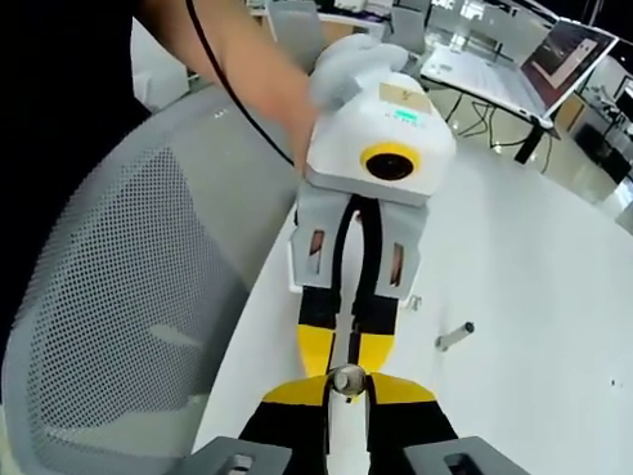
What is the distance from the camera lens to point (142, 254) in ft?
0.647

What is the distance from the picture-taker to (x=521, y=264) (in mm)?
321

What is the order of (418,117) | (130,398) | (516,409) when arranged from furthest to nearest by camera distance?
(516,409)
(130,398)
(418,117)

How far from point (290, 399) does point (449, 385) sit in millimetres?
224

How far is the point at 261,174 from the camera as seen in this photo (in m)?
0.321

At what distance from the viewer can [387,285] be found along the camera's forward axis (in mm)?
152

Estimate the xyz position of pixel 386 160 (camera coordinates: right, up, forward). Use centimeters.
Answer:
(3.0, 3.4, 11.3)

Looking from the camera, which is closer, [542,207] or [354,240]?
[354,240]

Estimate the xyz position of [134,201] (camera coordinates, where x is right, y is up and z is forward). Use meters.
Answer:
(-0.153, 0.033, 0.191)

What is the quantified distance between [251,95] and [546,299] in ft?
1.481

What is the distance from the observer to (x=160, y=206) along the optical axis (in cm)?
21.2

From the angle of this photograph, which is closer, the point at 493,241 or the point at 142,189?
the point at 142,189

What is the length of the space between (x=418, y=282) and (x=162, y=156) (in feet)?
0.971

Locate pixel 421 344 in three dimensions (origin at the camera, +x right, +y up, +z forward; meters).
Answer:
(0.107, -0.109, 0.250)

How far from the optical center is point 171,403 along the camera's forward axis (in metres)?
0.205

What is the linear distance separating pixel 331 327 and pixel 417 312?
0.166m

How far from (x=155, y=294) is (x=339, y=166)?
19.1cm

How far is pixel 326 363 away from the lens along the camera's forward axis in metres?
0.139

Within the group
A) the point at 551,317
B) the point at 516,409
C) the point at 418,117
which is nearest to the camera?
the point at 418,117

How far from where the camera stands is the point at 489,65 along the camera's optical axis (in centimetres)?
49.0

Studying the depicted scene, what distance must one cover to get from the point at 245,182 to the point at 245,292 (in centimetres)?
12.7

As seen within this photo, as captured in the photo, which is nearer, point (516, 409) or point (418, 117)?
point (418, 117)

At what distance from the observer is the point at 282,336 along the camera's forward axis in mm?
250
